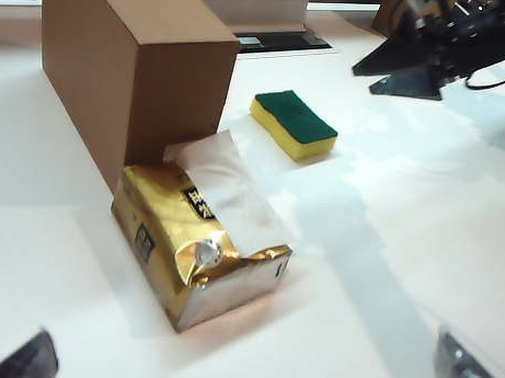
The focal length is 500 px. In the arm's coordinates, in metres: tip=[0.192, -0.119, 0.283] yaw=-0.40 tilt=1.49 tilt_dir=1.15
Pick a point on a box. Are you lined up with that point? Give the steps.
Box: pixel (128, 42)
Spot straight below the gripper: below the picture
Gap right in the picture ~ -0.100 m
Gap up in the picture ~ 0.301 m
Picture right, in the arm's axes = (cos(yaw), sin(yaw)) = (cos(-0.40), sin(-0.40)) = (0.921, -0.389)
Picture up, in the arm's axes = (-sin(yaw), cos(yaw)) = (0.389, 0.921)
Move = gap right * picture right + gap up * picture up = -0.100 * (0.921, -0.389) + 0.301 * (0.389, 0.921) = (0.025, 0.316) m
New position = tip + move = (0.192, -0.119) + (0.025, 0.316) = (0.217, 0.197) m
Distance to move = sqrt(0.025**2 + 0.316**2) = 0.317 m
Lined up (within 0.02 m)? 0.317 >= 0.02, so no
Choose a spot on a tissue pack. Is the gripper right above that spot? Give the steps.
Tissue pack: pixel (199, 244)
Spot straight below the gripper: below the picture
Gap right in the picture ~ -0.013 m
Gap up in the picture ~ 0.221 m
Picture right, in the arm's axes = (cos(yaw), sin(yaw)) = (cos(-0.40), sin(-0.40)) = (0.921, -0.389)
Picture up, in the arm's axes = (-sin(yaw), cos(yaw)) = (0.389, 0.921)
Move = gap right * picture right + gap up * picture up = -0.013 * (0.921, -0.389) + 0.221 * (0.389, 0.921) = (0.074, 0.209) m
New position = tip + move = (0.192, -0.119) + (0.074, 0.209) = (0.266, 0.090) m
Distance to move = sqrt(0.074**2 + 0.209**2) = 0.222 m
Lined up (within 0.02 m)? 0.222 >= 0.02, so no
